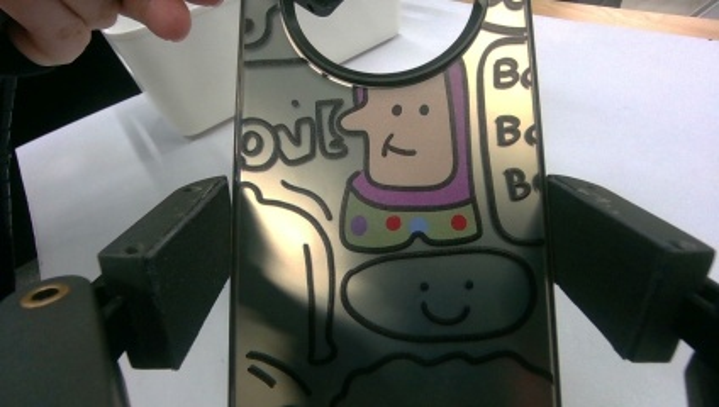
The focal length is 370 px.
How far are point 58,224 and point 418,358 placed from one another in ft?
0.987

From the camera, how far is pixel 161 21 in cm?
13.1

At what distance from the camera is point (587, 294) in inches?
3.12

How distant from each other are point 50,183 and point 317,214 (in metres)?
0.342

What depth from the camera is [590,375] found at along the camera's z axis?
0.464 ft

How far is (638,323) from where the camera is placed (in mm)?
67

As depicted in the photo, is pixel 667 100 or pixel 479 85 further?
pixel 667 100

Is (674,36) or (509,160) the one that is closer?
(509,160)

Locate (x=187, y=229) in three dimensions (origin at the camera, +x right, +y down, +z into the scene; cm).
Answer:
(-3.4, 0.5, 7.2)

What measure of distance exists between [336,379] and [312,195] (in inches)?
1.69

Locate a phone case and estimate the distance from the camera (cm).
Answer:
(390, 211), 8.7 cm

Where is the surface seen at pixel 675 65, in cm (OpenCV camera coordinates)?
(24.9, -10.9, 28.8)

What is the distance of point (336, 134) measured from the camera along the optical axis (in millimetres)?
89

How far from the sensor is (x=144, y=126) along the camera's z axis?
1.166ft

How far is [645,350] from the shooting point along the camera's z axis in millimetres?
68

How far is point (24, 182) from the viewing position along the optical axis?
0.324 metres

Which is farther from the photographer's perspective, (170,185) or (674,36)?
(674,36)

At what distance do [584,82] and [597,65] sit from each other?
0.032 metres
